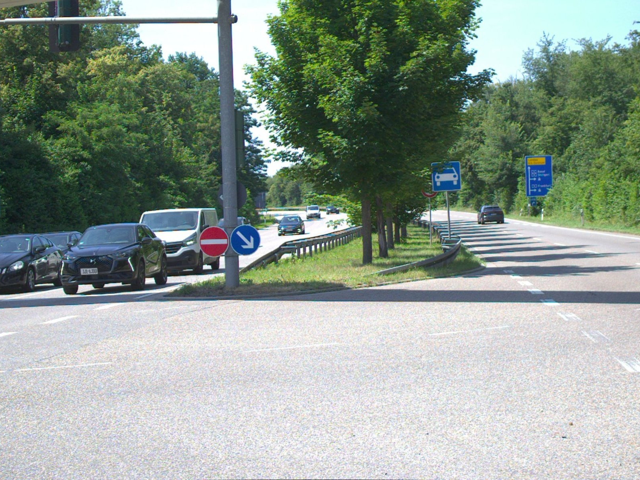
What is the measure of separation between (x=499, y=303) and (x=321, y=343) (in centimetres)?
717

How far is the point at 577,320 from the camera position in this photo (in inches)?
747

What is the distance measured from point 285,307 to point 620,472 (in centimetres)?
1470

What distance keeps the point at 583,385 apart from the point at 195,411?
11.5ft

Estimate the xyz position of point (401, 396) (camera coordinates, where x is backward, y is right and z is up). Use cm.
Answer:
(-1150, 68, -130)

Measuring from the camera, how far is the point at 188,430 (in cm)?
977

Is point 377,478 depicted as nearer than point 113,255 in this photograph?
Yes

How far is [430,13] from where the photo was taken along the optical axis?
32719mm

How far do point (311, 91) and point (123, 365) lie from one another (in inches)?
781

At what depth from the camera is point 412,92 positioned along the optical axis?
1278 inches

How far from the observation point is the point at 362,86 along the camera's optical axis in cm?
3239

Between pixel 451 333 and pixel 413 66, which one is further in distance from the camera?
pixel 413 66

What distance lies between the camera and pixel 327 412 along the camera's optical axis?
1061 cm

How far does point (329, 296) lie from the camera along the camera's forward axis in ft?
82.2

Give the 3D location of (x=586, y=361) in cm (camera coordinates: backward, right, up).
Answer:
(-1394, 270, -123)

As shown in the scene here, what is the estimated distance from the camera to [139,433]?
9.86m

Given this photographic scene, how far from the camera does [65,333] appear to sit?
1813 centimetres

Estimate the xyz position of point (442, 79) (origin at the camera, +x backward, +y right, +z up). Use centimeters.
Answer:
(-3598, 321, 419)

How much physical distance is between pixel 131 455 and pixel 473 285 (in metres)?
19.9

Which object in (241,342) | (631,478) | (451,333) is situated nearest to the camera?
(631,478)

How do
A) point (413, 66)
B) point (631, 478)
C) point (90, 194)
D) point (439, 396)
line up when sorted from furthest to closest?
1. point (90, 194)
2. point (413, 66)
3. point (439, 396)
4. point (631, 478)

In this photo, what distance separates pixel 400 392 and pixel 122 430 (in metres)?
2.81

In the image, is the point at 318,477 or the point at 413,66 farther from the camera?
the point at 413,66
